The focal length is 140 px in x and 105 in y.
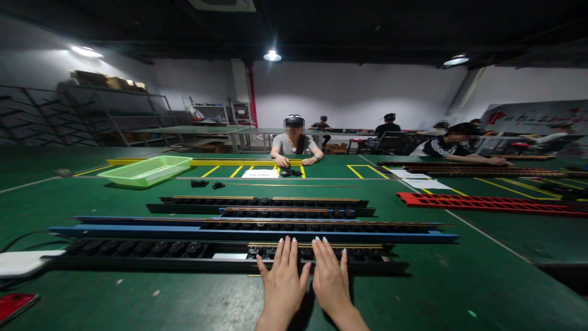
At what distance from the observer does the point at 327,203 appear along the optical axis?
0.572 m

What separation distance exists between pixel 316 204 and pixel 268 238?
0.232 m

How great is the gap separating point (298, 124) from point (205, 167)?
0.918 meters

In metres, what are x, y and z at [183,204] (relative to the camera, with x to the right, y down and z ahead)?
(-0.456, 0.214, 0.577)

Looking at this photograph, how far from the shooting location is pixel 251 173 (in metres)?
0.975

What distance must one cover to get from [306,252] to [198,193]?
669 mm

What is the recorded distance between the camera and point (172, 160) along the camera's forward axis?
1.121m

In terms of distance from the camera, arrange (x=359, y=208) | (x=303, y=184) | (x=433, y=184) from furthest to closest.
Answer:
1. (x=433, y=184)
2. (x=303, y=184)
3. (x=359, y=208)

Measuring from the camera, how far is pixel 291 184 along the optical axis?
816mm

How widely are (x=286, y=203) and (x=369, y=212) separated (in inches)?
12.97

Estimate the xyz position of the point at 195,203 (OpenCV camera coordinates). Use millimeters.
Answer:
(-411, 207, 577)

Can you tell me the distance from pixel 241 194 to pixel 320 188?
40.5 cm

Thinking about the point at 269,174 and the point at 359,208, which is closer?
the point at 359,208

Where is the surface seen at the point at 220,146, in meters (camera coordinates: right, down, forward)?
(-2.115, -0.651, 3.936)

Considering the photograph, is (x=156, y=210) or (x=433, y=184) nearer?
(x=156, y=210)

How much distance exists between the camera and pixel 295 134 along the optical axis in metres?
1.377

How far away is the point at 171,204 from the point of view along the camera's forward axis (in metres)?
0.580

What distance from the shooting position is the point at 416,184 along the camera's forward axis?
0.898m

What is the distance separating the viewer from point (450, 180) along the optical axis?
3.223ft

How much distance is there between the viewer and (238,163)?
1082mm

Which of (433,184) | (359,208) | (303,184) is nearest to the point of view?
(359,208)

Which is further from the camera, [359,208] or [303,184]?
[303,184]

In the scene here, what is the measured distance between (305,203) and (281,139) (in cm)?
109.0
